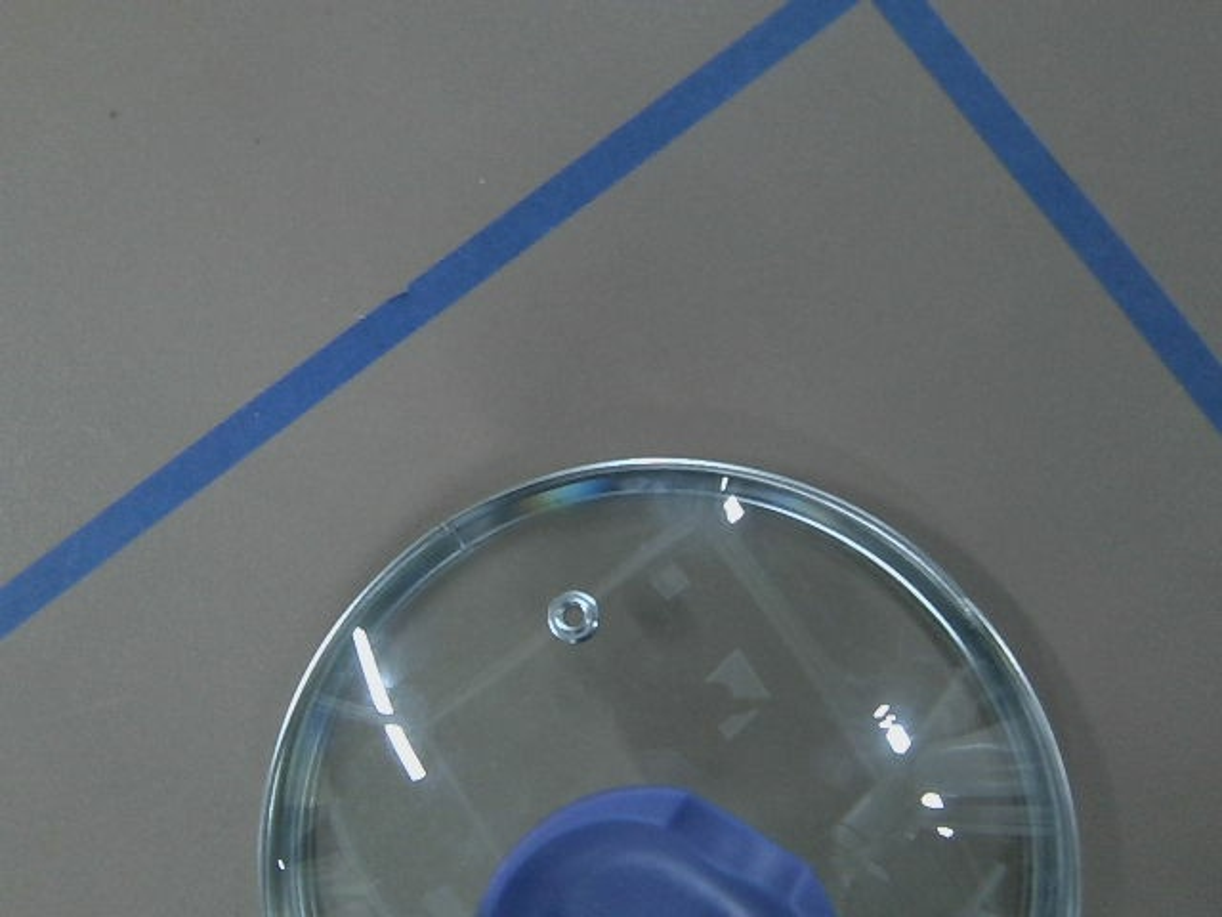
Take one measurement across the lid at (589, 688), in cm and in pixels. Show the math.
Physical size ≈ 16.7 cm
Endpoints: (298, 688), (1030, 688)
Size in pixels = 1030 - 298 = 732 px
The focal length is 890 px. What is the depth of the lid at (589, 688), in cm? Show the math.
Depth = focal length * physical size / size in pixels = 890 * 16.7 / 732 = 20.3 cm
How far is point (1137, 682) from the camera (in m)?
0.199
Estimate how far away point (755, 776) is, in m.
0.201
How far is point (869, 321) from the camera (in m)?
0.205
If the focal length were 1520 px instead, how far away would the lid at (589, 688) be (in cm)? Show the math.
Depth = focal length * physical size / size in pixels = 1520 * 16.7 / 732 = 34.7 cm
